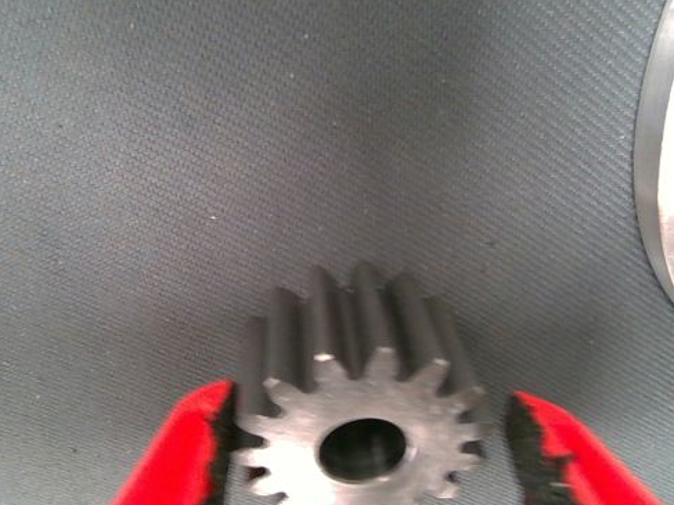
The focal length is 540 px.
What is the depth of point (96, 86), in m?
0.08
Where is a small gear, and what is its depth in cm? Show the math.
Location: (361, 395)
Edges: (240, 396), (483, 396)
Apparent size = 483 - 240 = 243 px
Real size ≈ 3.7 cm
Distance from the camera = focal length * real size / apparent size = 540 * 3.7 / 243 = 8.2 cm
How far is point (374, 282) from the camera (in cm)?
9.3
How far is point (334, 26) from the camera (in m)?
0.07
